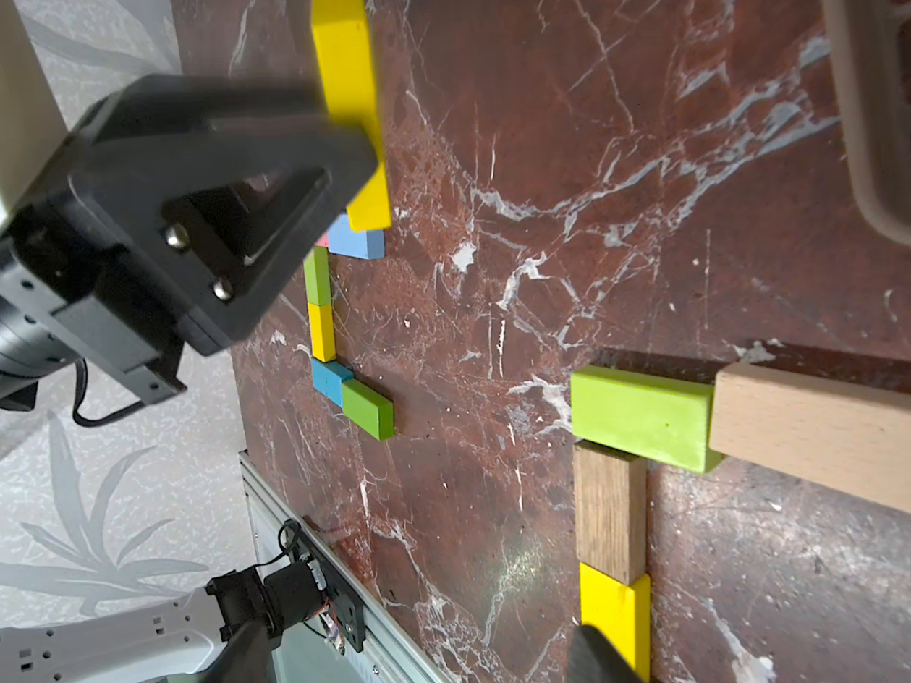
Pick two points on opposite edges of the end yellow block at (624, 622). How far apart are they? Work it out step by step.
True span ≈ 3.4 cm
Opposite edges: (581, 622), (650, 622)
Apparent span = 650 - 581 = 69 px
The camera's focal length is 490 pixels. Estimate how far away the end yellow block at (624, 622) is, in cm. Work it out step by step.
Depth = focal length * true span / apparent span = 490 * 3.4 / 69 = 24.1 cm
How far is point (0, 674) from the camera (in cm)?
37.2
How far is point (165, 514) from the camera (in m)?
0.809
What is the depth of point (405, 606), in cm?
45.5
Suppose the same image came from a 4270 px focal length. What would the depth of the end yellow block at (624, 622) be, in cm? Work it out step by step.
Depth = focal length * true span / apparent span = 4270 * 3.4 / 69 = 210.4 cm
